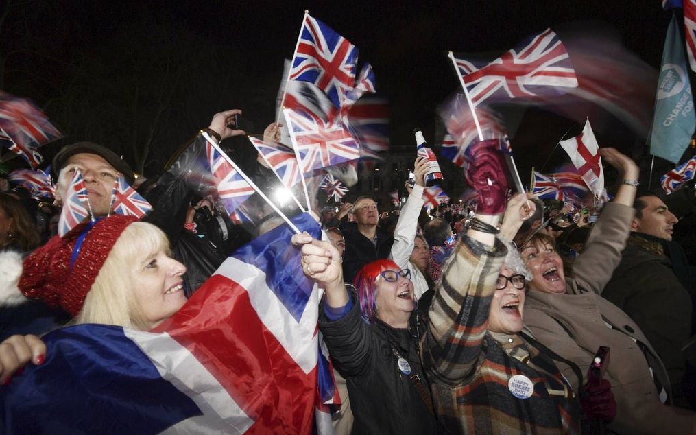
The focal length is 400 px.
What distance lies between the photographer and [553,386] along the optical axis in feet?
6.91

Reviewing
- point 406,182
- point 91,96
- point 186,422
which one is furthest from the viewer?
point 91,96

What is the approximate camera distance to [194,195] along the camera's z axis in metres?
3.04

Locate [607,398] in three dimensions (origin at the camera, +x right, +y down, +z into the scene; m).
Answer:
(1.49, 1.04, 2.30)

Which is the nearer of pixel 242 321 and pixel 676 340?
pixel 242 321

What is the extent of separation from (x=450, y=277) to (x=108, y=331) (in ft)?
5.00

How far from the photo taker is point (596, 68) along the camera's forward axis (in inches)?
129

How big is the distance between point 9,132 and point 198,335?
3686mm

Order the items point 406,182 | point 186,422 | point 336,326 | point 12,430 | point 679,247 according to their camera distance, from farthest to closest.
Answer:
point 406,182 → point 679,247 → point 336,326 → point 186,422 → point 12,430

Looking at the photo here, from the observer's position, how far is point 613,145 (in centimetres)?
384

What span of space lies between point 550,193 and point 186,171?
19.3 ft

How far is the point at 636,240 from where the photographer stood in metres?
3.96

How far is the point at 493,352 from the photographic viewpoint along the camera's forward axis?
215 cm

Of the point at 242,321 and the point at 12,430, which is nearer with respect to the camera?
the point at 12,430

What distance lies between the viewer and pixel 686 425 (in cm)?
243

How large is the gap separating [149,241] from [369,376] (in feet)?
4.68

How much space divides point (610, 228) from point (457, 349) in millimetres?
2423

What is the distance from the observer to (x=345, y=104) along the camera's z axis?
3317 mm

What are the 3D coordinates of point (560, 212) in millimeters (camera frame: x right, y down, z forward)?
(4036, -98, 7602)

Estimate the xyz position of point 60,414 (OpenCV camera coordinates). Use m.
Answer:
(-1.08, 0.74, 1.51)

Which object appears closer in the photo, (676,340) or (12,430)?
(12,430)

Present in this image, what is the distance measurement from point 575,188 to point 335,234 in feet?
12.2

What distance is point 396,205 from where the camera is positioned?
18577mm
